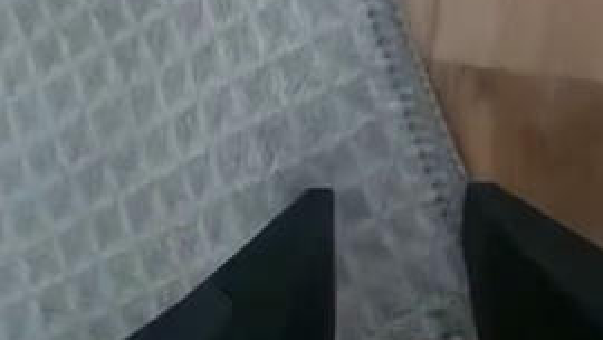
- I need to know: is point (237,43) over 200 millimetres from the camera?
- no
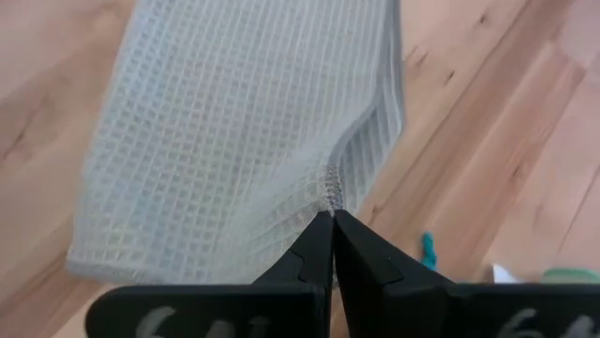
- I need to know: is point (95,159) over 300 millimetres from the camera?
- no
